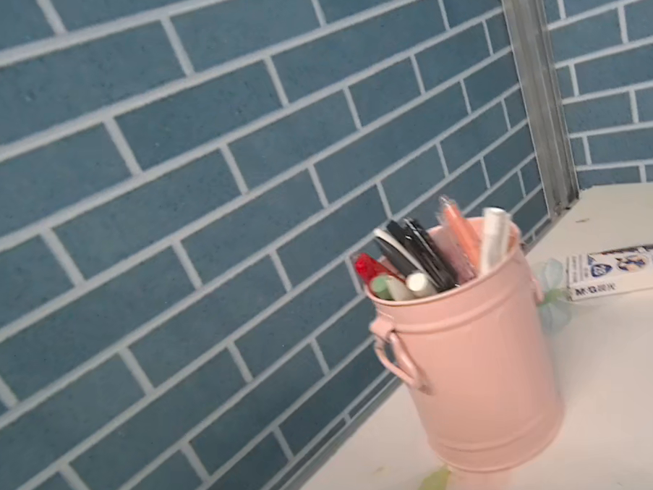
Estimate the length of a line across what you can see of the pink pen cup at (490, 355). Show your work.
Real size ≈ 8.0 cm
Edge pixels: (411, 395), (541, 331)
Apparent size = √((541 − 411)² + (395 − 331)²) = 145 px
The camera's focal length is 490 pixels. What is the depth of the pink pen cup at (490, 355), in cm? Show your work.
Depth = focal length × real size / apparent size = 490 × 8.0 / 145 = 27.0 cm
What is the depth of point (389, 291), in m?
0.262
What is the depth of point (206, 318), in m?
0.353
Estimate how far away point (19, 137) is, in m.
0.273
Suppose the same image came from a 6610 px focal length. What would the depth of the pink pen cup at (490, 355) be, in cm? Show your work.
Depth = focal length × real size / apparent size = 6610 × 8.0 / 145 = 364.7 cm
